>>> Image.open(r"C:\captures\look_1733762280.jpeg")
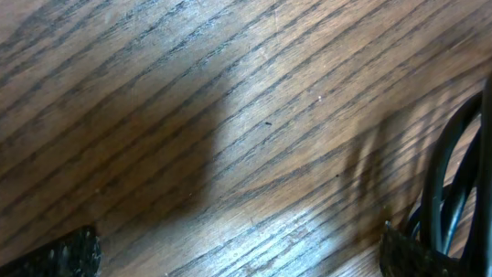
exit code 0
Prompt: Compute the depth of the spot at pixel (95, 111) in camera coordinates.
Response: 90 mm

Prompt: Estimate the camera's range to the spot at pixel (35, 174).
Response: 88 mm

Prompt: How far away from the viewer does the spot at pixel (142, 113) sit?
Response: 94 mm

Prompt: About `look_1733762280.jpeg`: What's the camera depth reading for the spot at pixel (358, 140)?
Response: 117 mm

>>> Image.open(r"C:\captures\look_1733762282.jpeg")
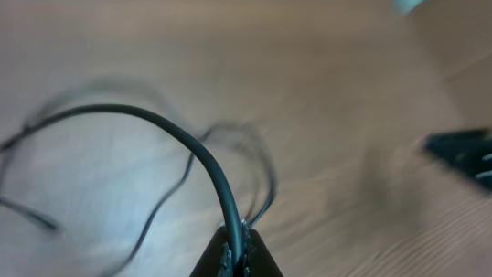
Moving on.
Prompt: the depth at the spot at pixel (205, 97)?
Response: 474 mm

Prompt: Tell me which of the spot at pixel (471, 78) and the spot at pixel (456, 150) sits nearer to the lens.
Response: the spot at pixel (456, 150)

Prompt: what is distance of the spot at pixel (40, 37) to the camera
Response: 393 mm

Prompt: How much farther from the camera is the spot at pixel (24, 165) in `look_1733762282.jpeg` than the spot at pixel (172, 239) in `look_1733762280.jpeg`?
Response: 235 mm

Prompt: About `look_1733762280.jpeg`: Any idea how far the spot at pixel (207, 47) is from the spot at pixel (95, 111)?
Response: 40 mm

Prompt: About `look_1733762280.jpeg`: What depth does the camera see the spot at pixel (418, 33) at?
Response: 116 mm

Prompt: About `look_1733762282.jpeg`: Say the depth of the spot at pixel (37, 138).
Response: 354 mm

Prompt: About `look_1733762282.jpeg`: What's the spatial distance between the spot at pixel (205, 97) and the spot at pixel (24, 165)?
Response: 254 mm

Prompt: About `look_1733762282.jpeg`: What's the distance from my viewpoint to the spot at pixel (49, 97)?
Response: 374 mm

